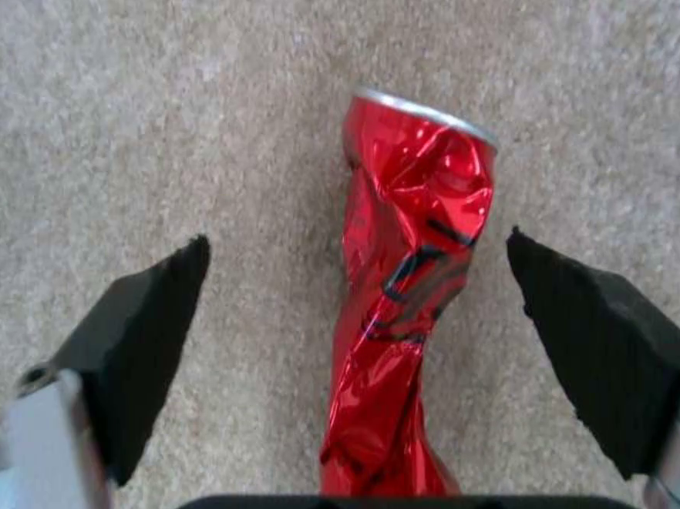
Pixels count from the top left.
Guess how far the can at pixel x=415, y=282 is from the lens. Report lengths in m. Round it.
0.12 meters

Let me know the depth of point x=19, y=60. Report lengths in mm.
176 millimeters

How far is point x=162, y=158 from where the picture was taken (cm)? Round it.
17 centimeters

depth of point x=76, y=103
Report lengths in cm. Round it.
18 centimeters

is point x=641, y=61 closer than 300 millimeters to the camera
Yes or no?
Yes

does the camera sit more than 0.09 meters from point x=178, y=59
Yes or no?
Yes

